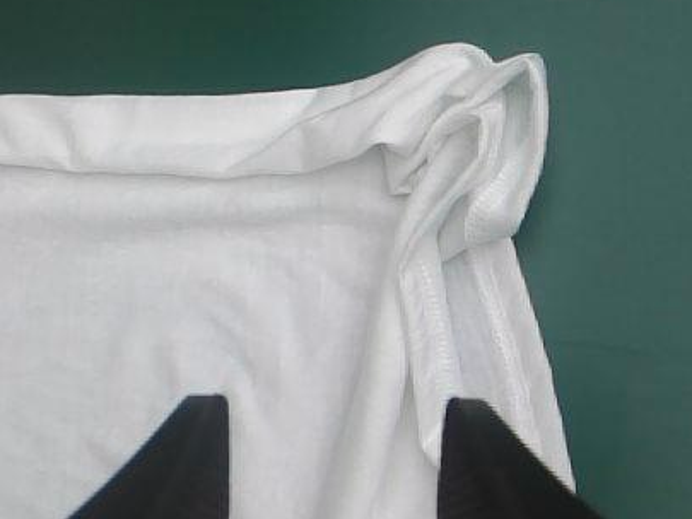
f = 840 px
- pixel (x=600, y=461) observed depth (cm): 33
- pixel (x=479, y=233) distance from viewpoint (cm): 35
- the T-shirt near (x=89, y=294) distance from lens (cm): 38
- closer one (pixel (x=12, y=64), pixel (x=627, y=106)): pixel (x=627, y=106)
